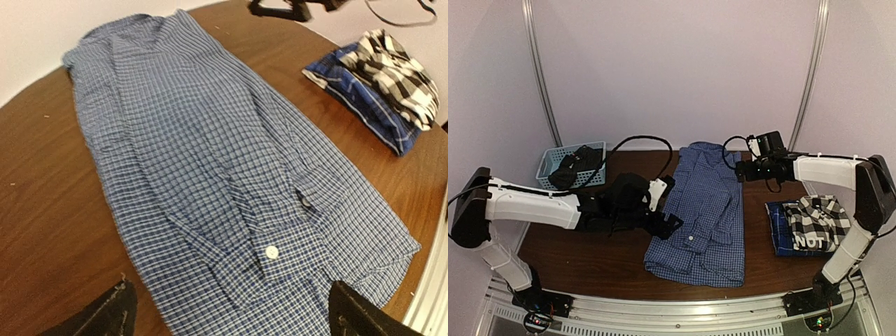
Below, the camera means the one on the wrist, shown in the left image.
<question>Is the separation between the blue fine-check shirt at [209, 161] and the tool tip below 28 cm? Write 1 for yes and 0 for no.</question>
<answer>1</answer>
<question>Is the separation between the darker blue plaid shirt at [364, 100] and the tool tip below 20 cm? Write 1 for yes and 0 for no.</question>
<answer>0</answer>
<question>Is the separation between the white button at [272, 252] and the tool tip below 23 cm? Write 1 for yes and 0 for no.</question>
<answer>1</answer>
